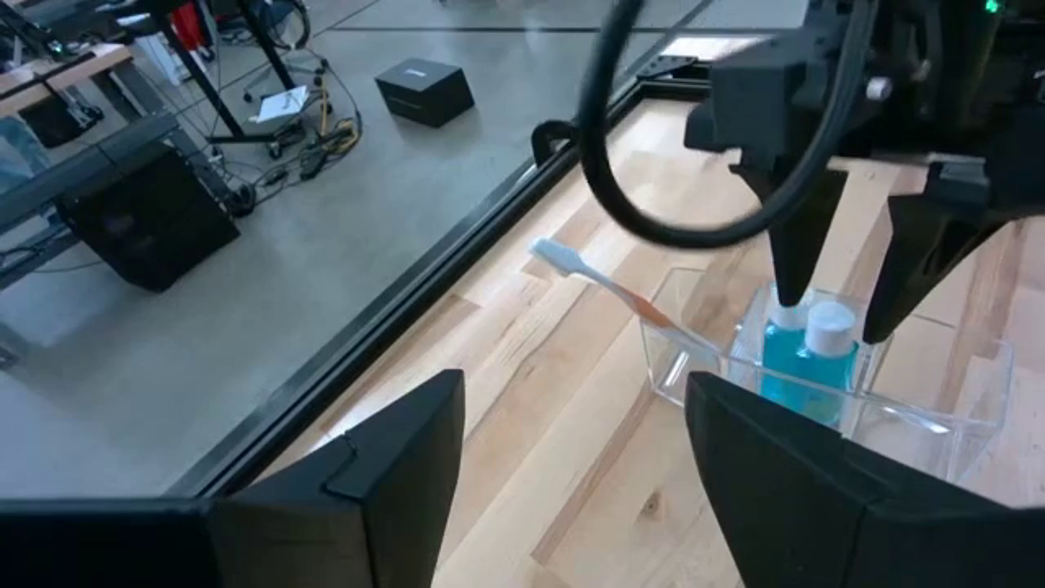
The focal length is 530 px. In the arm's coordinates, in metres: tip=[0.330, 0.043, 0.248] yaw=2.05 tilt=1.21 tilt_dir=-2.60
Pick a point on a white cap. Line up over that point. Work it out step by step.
White cap: at (833, 319)
Spot straight below the gripper: below the picture
Gap right in the picture ≈ 0.132 m
Gap up in the picture ≈ 0.135 m
Picture right, in the arm's axes = (cos(yaw), sin(yaw)) = (cos(2.05), sin(2.05)) = (-0.461, 0.887)
Picture up, in the arm's axes = (-sin(yaw), cos(yaw)) = (-0.887, -0.461)
Move = gap right × picture right + gap up × picture up = 0.132 × (-0.461, 0.887) + 0.135 × (-0.887, -0.461) = (-0.181, 0.055) m
Target = tip + move = (0.330, 0.043) + (-0.181, 0.055) = (0.149, 0.098) m
Length of the move = √((-0.181)² + 0.055²) = 0.189 m
Lined up before moving (within 0.02 m)? 0.189 ≥ 0.02, so no
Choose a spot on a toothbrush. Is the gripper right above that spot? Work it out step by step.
Toothbrush: at (549, 250)
Spot straight below the gripper: below the picture
Gap right in the picture ≈ -0.013 m
Gap up in the picture ≈ 0.169 m
Picture right, in the arm's axes = (cos(yaw), sin(yaw)) = (cos(2.05), sin(2.05)) = (-0.461, 0.887)
Picture up, in the arm's axes = (-sin(yaw), cos(yaw)) = (-0.887, -0.461)
Move = gap right × picture right + gap up × picture up = -0.013 × (-0.461, 0.887) + 0.169 × (-0.887, -0.461) = (-0.144, -0.089) m
Target = tip + move = (0.330, 0.043) + (-0.144, -0.089) = (0.186, -0.046) m
Length of the move = √((-0.144)² + (-0.089)²) = 0.169 m
Lined up (within 0.02 m)? 0.169 ≥ 0.02, so no
